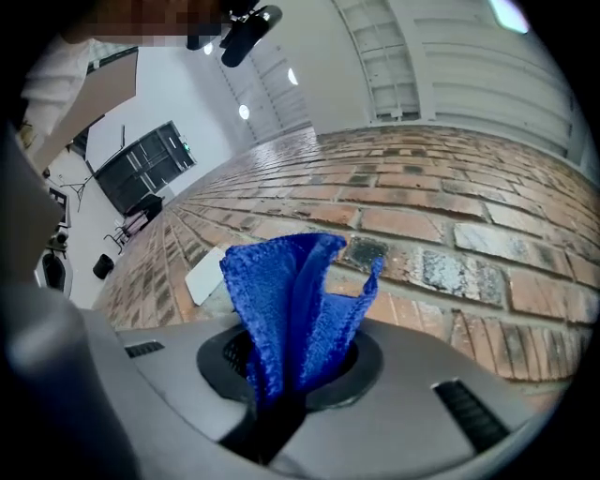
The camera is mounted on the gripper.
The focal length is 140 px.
At which pixel can you see a white panel, and how far away, in meters?
=> 205,274, 0.209 meters
